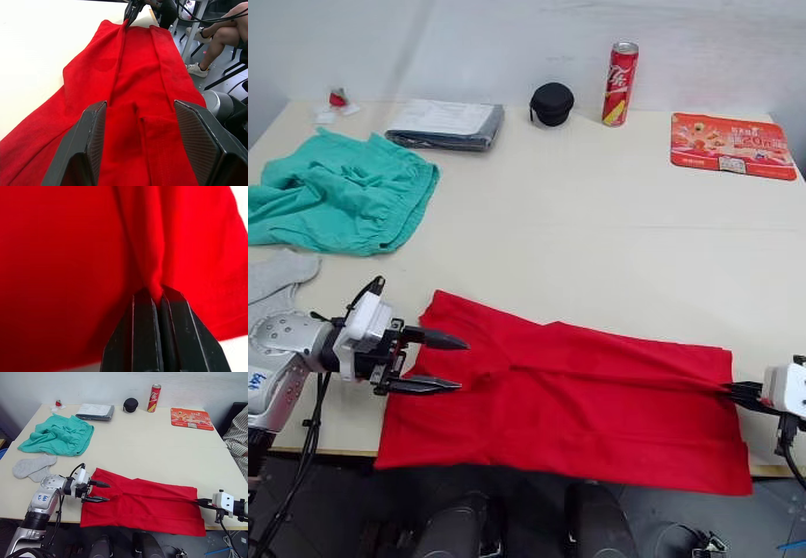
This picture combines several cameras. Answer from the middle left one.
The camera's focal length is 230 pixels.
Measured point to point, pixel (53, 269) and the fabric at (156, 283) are 44 mm apart.
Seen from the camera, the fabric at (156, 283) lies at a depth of 89 mm.
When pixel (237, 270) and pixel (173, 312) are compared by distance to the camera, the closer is pixel (173, 312).
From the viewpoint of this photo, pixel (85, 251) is 100 mm away.
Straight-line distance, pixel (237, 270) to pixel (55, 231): 84 mm.
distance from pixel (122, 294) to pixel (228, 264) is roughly 50 mm
